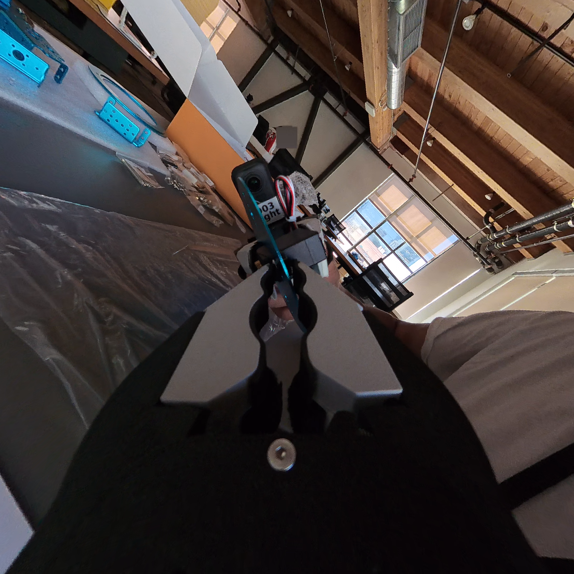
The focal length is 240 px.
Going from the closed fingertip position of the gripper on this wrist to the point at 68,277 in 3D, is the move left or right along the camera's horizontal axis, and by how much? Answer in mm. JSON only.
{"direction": "left", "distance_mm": 137}

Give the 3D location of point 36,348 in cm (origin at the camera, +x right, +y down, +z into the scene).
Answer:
(-12.2, 3.0, 11.7)

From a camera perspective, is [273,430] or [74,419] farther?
[273,430]

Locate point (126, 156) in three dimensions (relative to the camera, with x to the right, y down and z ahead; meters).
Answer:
(-0.203, -0.165, 0.304)

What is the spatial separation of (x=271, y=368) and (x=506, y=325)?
30.0 cm

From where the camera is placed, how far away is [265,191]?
0.297 metres

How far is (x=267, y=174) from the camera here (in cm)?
28.6

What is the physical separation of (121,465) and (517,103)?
4430mm

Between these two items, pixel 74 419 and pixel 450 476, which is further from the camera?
pixel 74 419

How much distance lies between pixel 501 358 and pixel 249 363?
12.93 inches

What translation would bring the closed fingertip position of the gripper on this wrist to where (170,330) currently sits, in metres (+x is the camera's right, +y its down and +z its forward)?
(-0.089, 0.048, 0.032)

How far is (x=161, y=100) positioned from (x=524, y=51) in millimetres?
4210

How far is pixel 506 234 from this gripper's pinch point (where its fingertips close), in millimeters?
5490

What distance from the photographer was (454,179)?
482.9 centimetres

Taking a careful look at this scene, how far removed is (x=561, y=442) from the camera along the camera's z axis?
0.191m

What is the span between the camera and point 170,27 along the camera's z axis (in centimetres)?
45.7

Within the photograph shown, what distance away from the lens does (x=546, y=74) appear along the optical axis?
2.524 meters

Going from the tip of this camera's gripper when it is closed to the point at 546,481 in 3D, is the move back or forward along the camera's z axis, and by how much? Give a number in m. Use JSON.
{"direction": "forward", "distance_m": 0.027}

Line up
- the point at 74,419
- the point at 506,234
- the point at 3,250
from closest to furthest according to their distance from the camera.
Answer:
the point at 74,419
the point at 3,250
the point at 506,234

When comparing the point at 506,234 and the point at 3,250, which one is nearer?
the point at 3,250

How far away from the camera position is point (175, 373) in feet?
0.231

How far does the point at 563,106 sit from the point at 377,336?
4.367 m

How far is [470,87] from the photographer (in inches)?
117.30

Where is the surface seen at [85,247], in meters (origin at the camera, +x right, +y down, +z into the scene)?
(-0.147, -0.029, 0.176)

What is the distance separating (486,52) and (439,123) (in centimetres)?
124.3

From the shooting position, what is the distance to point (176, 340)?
8.2 cm

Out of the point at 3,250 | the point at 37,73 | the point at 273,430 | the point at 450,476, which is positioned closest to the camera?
the point at 450,476
